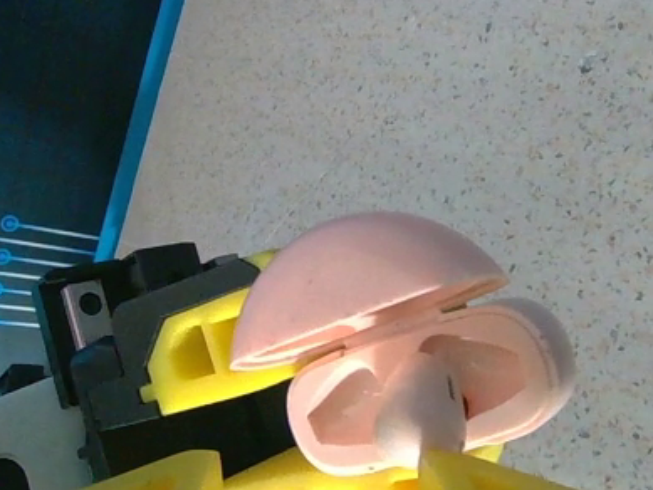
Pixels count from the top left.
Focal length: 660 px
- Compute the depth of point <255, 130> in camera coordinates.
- 19.4 inches
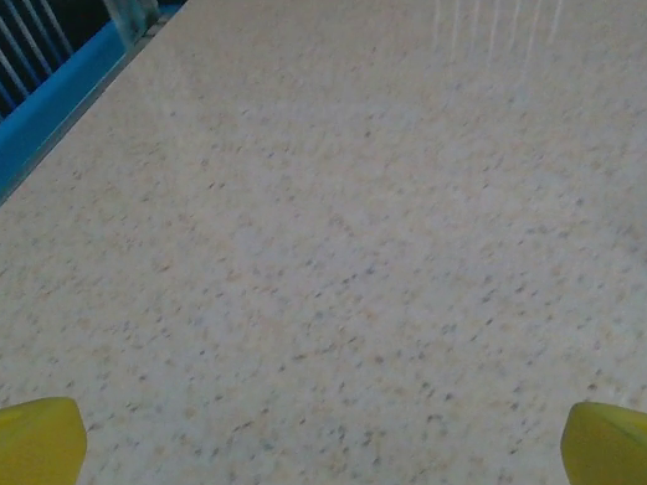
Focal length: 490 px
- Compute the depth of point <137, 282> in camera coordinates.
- 9.6 inches
